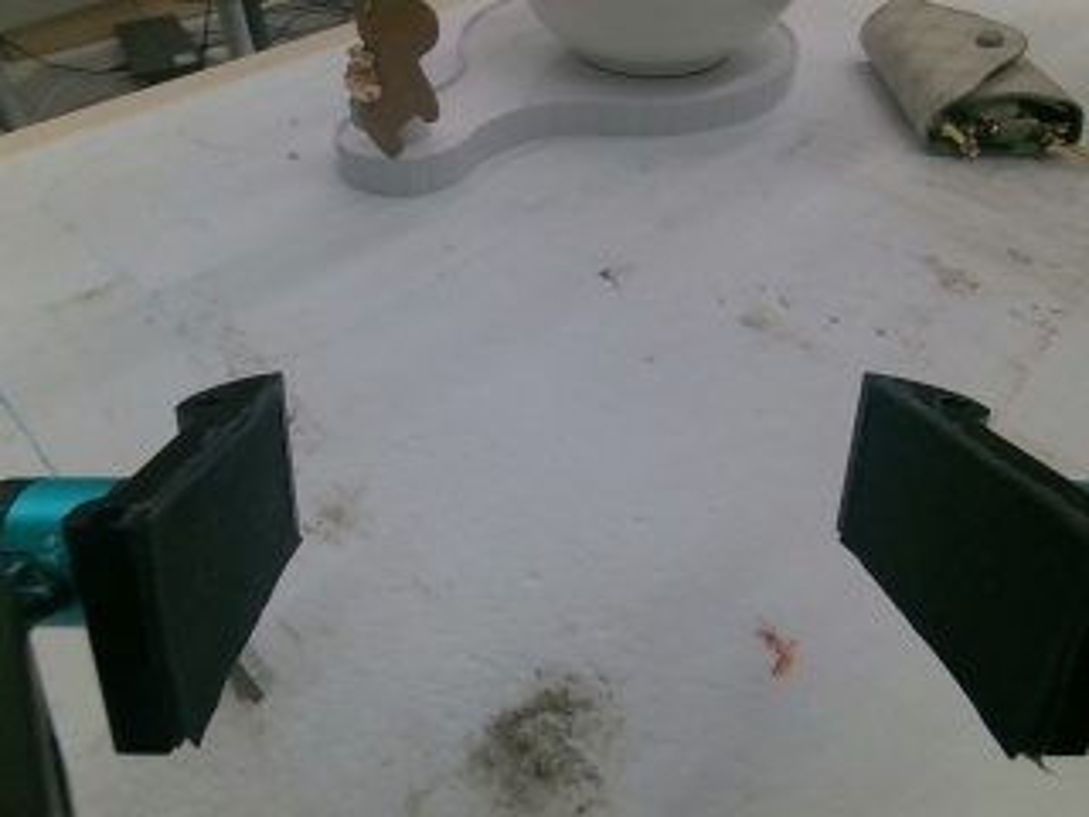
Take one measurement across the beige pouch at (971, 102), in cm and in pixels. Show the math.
Real size ~ 5.9 cm
Opposite edges: (923, 141), (1027, 58)
Size in pixels = sqrt((1027 - 923)**2 + (141 - 58)**2) = 133 px
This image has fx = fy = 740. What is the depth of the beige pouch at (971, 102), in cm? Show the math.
Depth = focal length * real size / size in pixels = 740 * 5.9 / 133 = 32.8 cm
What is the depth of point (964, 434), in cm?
8.3
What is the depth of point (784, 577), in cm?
17.0
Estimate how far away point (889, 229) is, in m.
0.27
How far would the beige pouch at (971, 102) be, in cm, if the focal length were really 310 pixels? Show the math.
Depth = focal length * real size / size in pixels = 310 * 5.9 / 133 = 13.8 cm
